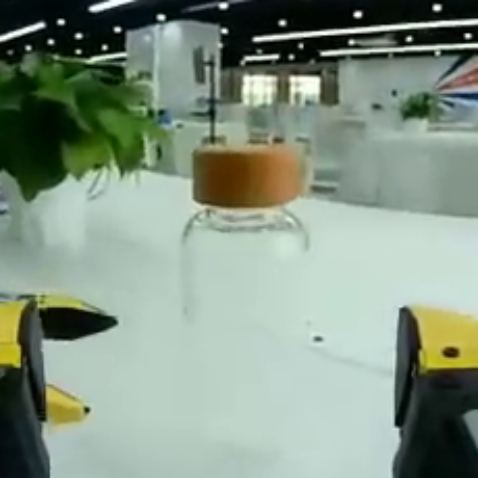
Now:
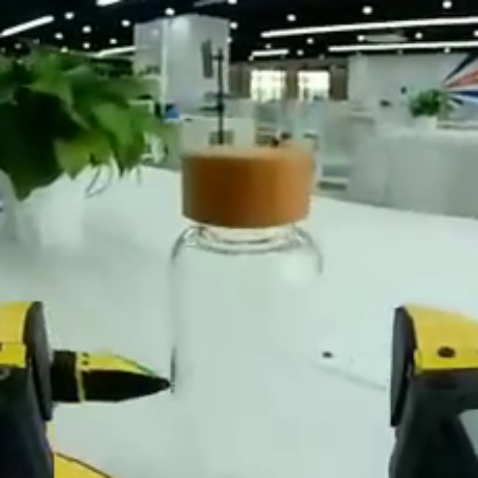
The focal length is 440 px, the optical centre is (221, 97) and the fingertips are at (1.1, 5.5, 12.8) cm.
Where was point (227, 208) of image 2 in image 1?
[231, 191]
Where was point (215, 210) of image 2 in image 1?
[221, 193]
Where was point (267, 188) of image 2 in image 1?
[265, 171]
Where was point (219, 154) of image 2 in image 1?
[217, 150]
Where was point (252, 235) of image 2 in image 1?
[251, 215]
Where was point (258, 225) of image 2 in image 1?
[257, 206]
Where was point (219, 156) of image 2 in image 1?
[218, 152]
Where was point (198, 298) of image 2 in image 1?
[204, 275]
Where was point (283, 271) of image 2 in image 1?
[275, 248]
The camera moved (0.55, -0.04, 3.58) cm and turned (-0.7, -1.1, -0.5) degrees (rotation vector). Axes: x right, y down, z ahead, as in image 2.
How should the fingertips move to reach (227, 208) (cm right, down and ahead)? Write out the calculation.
Same point in image 1: (231, 191)
Lens distortion: too large to triangulate
Estimated depth ≈ 14.7 cm
Right of the camera = (x − centre x) × depth ÷ focal length = (227 − 221) × 14.7 ÷ 440 = 0.2 cm
Down from the camera = (y − centre y) × depth ÷ focal length = (208 − 97) × 14.7 ÷ 440 = 3.7 cm
From the fingertips = (right, down, depth) − fingertips = (0.2, 3.7, 14.7) − (1.1, 5.5, 12.8) = (-0.9, -1.8, 1.9) cm
Would the fingertips close on that exact spot? no
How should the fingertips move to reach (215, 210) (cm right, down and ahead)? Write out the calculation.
Same point in image 1: (221, 193)
Lens distortion: small
Corrected for the turn = (221, 193) rotated by (0.7, 1.1, 0.5) degrees = (229, 187)
Parallax in y = 187 − 210 = -23 px
Pixels from centre = 187 − 97 = 90 px
Depth = (focal length × move down − pixels from centre × move ahead) ÷ parallax = (440 × (-0.04) − 90 × 3.58) ÷ (-23) = (-17.6 − 322.2) ÷ (-23) = -339.8 ÷ (-23) = 14.8 cm
Right of the camera = (x − centre x) × depth ÷ focal length = (215 − 221) × 14.8 ÷ 440 = -0.2 cm
Down from the camera = (y − centre y) × depth ÷ focal length = (210 − 97) × 14.8 ÷ 440 = 3.8 cm
From the fingertips = (right, down, depth) − fingertips = (-0.2, 3.8, 14.8) − (1.1, 5.5, 12.8) = (-1.3, -1.7, 2.0) cm
Would the fingertips close on that exact spot? no
